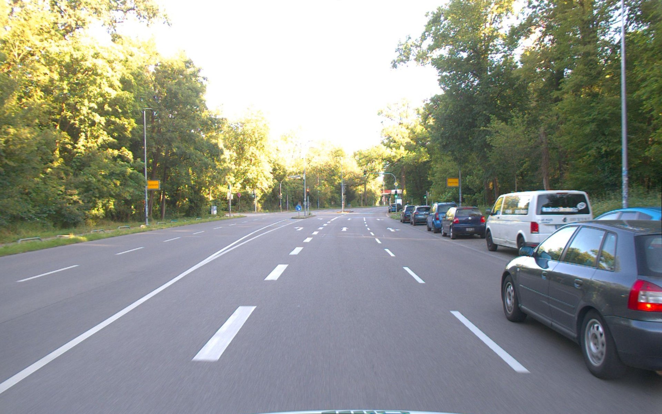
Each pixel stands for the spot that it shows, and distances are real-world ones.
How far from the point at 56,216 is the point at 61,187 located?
2978 millimetres

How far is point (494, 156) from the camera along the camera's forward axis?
3588cm

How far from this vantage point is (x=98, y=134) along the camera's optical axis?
121 feet

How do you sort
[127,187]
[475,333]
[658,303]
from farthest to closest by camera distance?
[127,187], [475,333], [658,303]

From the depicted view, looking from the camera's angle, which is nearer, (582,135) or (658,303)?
(658,303)

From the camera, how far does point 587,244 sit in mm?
5875

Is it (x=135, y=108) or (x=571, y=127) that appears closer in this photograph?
(x=571, y=127)

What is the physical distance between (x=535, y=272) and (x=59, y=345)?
5.58 meters

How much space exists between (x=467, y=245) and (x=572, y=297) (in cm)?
1608

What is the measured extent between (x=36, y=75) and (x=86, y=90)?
376cm

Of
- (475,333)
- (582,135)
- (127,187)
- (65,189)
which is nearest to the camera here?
(475,333)

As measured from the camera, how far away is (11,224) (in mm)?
27465

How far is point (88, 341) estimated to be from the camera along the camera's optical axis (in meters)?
6.27

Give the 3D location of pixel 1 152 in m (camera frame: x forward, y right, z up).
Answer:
(21.69, -13.05, 1.90)

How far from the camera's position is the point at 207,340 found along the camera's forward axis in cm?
631

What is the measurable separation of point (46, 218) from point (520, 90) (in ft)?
104

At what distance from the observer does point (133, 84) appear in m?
36.9

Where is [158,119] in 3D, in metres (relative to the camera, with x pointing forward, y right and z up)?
(50.59, -16.22, 7.26)

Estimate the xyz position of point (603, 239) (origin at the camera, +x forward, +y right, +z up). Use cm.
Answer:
(554, 266, -34)

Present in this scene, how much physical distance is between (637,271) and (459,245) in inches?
670

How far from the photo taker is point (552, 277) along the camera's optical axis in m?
6.33

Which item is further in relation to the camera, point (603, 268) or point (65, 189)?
point (65, 189)

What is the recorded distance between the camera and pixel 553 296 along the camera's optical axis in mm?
6246
